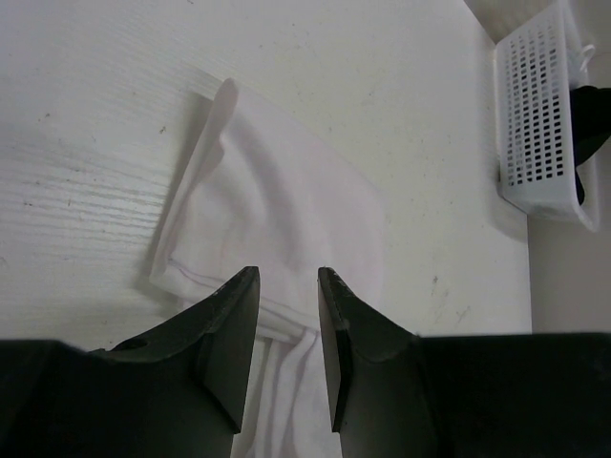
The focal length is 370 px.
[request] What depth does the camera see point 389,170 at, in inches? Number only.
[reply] 14.7
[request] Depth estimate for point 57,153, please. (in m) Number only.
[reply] 0.173
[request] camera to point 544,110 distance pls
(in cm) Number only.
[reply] 54.2
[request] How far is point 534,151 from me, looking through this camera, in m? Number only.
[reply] 0.548
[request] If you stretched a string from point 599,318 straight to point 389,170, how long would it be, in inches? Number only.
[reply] 22.0
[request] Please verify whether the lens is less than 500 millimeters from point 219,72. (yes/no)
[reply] Yes
